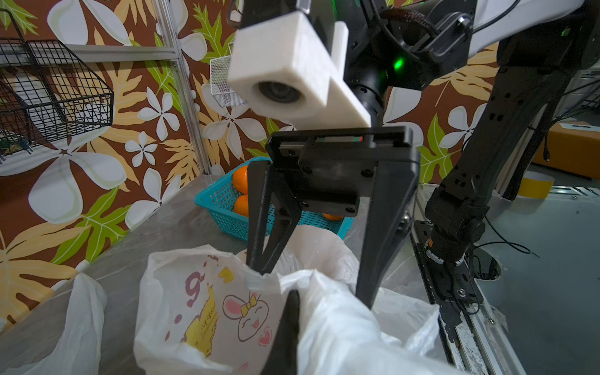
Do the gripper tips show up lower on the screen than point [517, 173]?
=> Yes
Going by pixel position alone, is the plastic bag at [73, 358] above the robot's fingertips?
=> No
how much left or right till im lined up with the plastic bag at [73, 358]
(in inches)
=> Left: 12.8 in
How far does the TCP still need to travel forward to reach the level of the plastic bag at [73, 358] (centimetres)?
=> 10.3 cm
